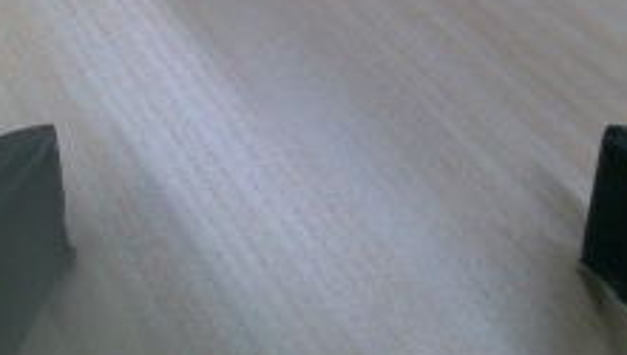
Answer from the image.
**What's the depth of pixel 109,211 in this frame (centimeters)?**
It's roughly 12.7 centimeters from the lens.

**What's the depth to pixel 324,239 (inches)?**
About 5.0 inches from the camera.

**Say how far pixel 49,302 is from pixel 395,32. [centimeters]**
They're about 9.5 centimeters apart.

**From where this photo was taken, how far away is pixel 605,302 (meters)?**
Estimated at 0.122 meters.

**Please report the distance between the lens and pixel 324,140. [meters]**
About 0.134 meters from the camera.

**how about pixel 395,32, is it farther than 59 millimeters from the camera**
Yes

